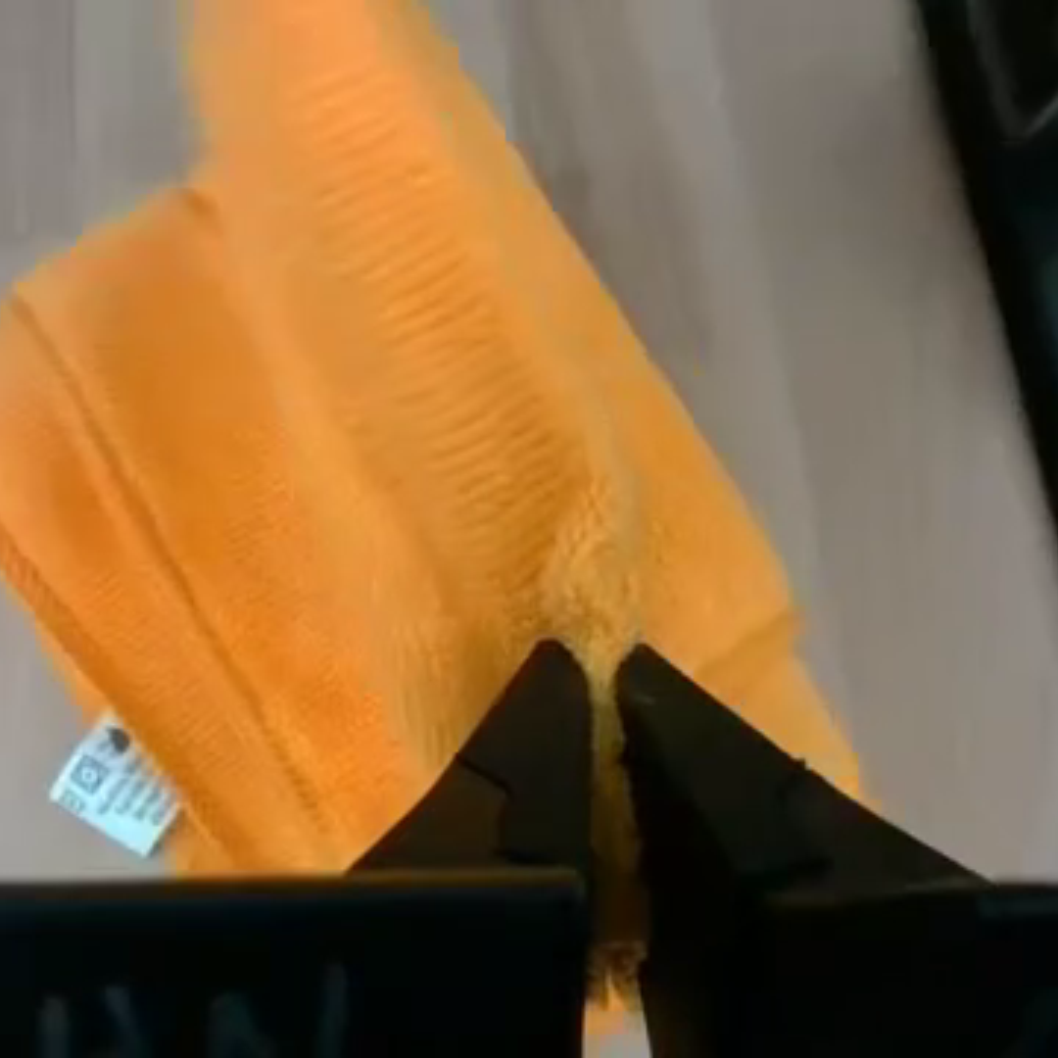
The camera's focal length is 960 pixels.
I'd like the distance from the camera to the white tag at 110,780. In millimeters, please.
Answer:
About 171 millimeters
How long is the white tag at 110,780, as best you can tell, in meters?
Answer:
About 0.023 meters
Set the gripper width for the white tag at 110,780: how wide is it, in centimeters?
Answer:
About 1.6 centimeters
